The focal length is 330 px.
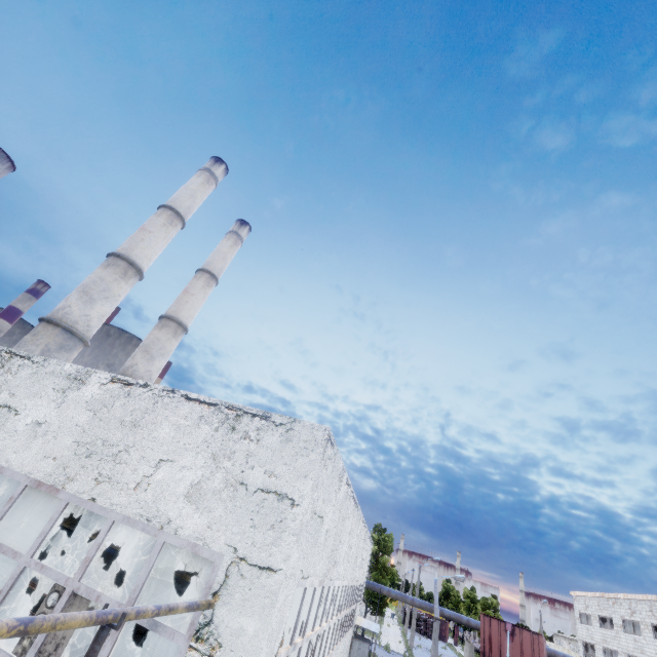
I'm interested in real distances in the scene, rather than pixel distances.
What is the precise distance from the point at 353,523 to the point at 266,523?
883cm

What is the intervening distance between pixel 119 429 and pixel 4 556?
353 inches

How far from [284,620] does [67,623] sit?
14.5ft

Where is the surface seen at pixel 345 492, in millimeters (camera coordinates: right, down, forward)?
(543, 5253, 10539)

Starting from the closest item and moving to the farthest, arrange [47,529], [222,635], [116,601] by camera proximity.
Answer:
1. [222,635]
2. [116,601]
3. [47,529]

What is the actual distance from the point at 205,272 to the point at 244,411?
90.3 ft

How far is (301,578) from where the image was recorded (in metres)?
6.85

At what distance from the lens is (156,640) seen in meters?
15.8

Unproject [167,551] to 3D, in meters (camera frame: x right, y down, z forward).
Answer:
(-8.94, 12.43, 18.28)

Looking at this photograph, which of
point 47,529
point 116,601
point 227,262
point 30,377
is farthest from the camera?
point 227,262

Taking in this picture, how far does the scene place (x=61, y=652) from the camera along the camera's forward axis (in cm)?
562

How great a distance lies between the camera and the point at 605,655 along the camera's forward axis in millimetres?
33250

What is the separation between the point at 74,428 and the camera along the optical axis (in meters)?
8.18

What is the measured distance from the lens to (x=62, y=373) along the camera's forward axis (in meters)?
9.35

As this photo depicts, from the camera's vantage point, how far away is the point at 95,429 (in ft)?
26.5

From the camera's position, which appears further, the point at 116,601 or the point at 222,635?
the point at 116,601

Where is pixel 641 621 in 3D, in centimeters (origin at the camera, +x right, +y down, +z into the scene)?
(2770, 2597, 2911)

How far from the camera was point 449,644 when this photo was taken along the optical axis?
58531 millimetres

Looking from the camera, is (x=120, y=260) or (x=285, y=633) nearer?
(x=120, y=260)

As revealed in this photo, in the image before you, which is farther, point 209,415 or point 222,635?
point 209,415

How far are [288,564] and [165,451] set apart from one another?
3.68 metres

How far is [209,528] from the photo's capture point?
6.38 metres

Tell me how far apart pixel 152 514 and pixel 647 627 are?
4380cm
